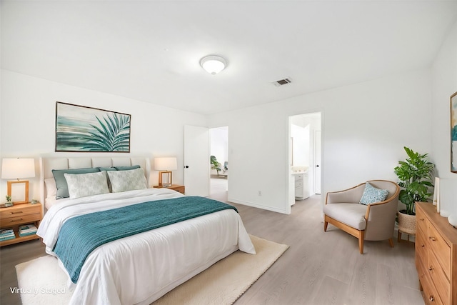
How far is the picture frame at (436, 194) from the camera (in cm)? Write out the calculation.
Edges: (436, 177), (436, 211)
Actual size ≈ 32.6 cm
Size in pixels = 211 − 177 = 34 px
Focal length ≈ 190 px
Depth = focal length × actual size ÷ size in pixels = 190 × 32.6 ÷ 34 = 182.2 cm
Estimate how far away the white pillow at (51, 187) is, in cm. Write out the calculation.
Edges: (49, 178), (51, 196)
Actual size ≈ 29.2 cm
Size in pixels = √((51 − 49)² + (196 − 178)²) = 18 px
Depth = focal length × actual size ÷ size in pixels = 190 × 29.2 ÷ 18 = 308.2 cm
